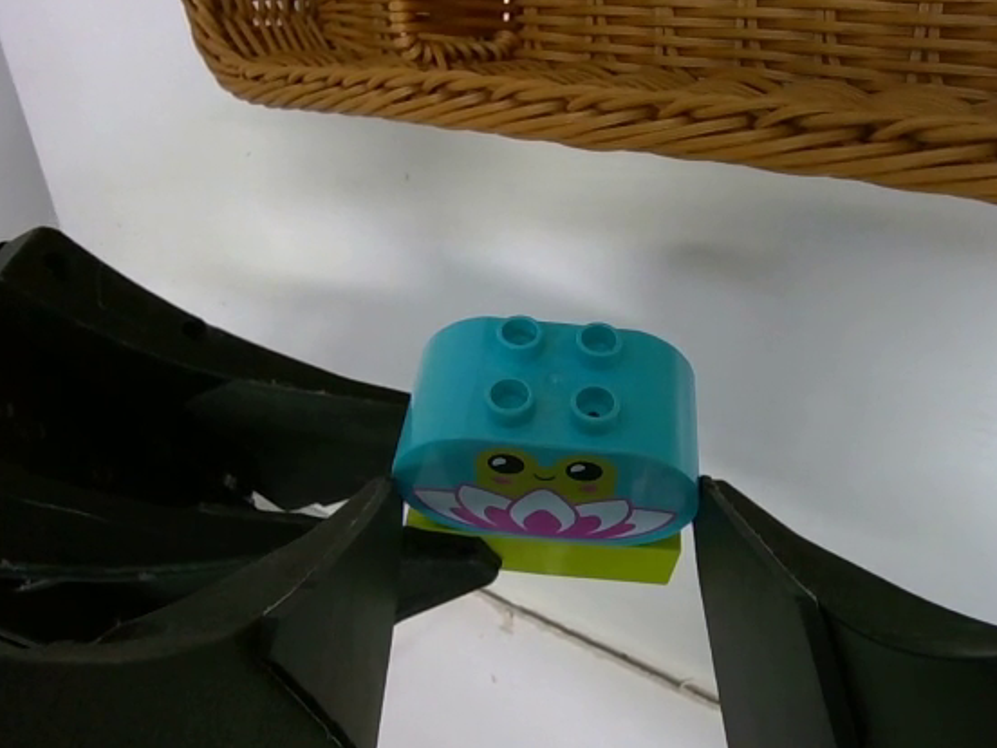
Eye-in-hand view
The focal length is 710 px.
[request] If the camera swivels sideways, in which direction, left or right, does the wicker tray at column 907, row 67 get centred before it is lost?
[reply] Right
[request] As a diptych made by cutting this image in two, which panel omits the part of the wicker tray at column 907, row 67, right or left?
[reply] Left
